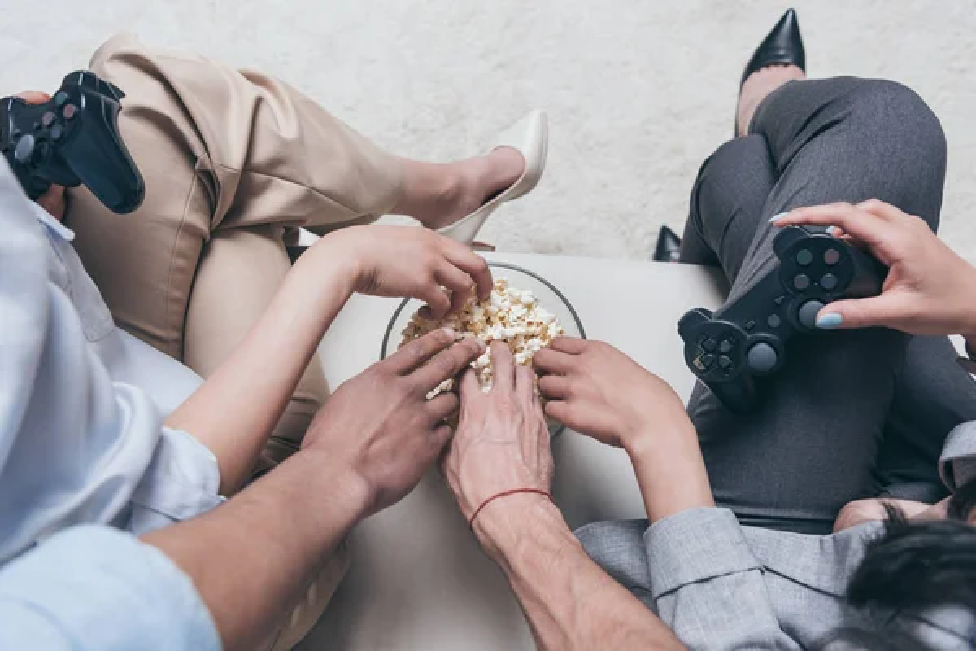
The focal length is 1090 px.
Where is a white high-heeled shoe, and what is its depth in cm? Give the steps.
Pixel: (534, 166)
Endpoints: (462, 241), (547, 119)
Size in pixels = √((547 - 462)² + (241 - 119)²) = 149 px
Real size ≈ 16.6 cm
Distance = focal length · real size / size in pixels = 1090 · 16.6 / 149 = 121.4 cm
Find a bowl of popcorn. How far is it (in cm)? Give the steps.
Pixel: (496, 321)
Endpoints: (383, 337), (575, 311)
Size in pixels = √((575 - 383)² + (337 - 311)²) = 194 px
Real size ≈ 17.0 cm
Distance = focal length · real size / size in pixels = 1090 · 17.0 / 194 = 95.5 cm
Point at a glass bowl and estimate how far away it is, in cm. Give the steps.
Pixel: (516, 282)
Endpoints: (387, 326), (568, 301)
Size in pixels = √((568 - 387)² + (326 - 301)²) = 183 px
Real size ≈ 17.1 cm
Distance = focal length · real size / size in pixels = 1090 · 17.1 / 183 = 101.9 cm
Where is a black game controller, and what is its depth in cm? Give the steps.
Pixel: (775, 313)
Endpoints: (698, 378), (853, 246)
Size in pixels = √((853 - 698)² + (378 - 246)²) = 204 px
Real size ≈ 16.3 cm
Distance = focal length · real size / size in pixels = 1090 · 16.3 / 204 = 87.1 cm
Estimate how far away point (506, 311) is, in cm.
94.9
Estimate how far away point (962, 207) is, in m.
1.39
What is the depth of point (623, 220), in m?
1.40
